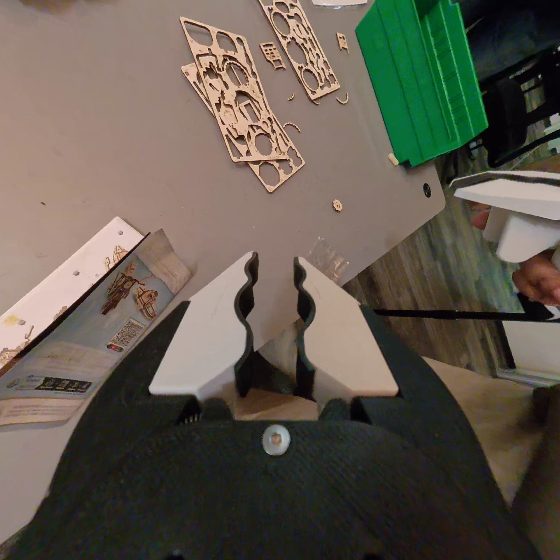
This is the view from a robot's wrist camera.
**Would you say point (159, 223) sits under 0.3 meters away from the camera?**
yes

**What is the depth value of point (233, 12)? Round it.**
0.31 meters

**Point (11, 494) and point (467, 20): which of them is farther from the lens?**
point (467, 20)

**From where this photo was taken, how far away is point (155, 73)? Round it.**
0.26 meters

**Tell me the distance from the viewpoint to point (213, 208). Round it.**
0.28 meters

**What distance is point (336, 30) from the camera at? Round it.**
0.43 meters

**How far is point (155, 73) to point (159, 223)? Round it.**
0.17 meters

